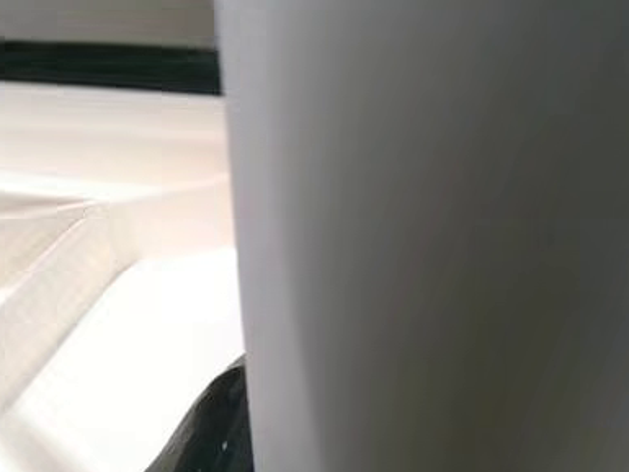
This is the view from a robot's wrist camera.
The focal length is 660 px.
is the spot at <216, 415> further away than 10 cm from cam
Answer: no
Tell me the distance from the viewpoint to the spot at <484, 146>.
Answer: 4.7 cm
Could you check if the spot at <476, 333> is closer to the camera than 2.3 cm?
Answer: no
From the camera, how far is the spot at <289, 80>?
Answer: 5.3 cm
